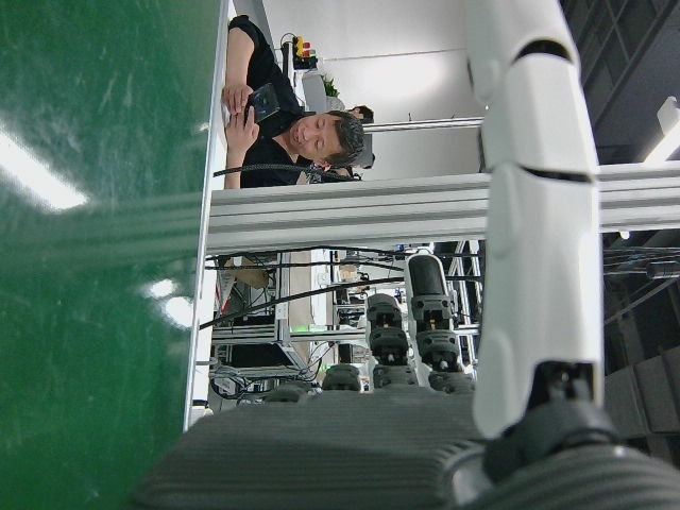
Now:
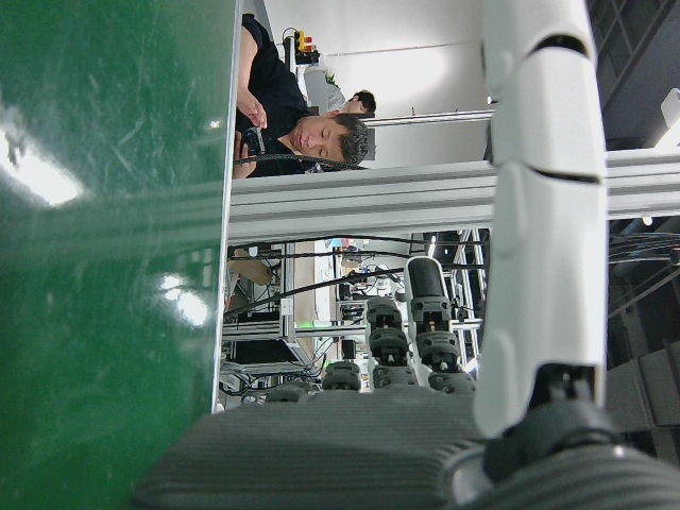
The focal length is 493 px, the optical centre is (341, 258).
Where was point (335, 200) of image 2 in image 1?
[326, 211]
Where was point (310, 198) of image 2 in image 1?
[301, 208]
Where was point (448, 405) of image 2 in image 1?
on the gripper
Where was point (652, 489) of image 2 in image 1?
on the gripper
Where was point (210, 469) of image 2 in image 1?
on the gripper
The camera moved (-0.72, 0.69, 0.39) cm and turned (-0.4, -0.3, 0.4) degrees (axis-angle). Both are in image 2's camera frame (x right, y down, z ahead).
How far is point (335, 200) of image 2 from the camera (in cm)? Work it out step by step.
Match in image 1: (326, 211)
Lens distortion: small
With the camera's turn undone = (326, 211) rotated by (0.4, 0.3, -0.4) degrees = (328, 208)
Disparity in y = 208 - 200 = 8 px, too small to triangulate
Depth: about 49.0 cm
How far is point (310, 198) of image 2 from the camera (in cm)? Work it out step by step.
Match in image 1: (301, 208)
Lens distortion: small
With the camera's turn undone = (301, 208) rotated by (0.4, 0.3, -0.4) degrees = (303, 205)
Disparity in x = 303 - 310 = -7 px, too small to triangulate
Depth: about 49.5 cm
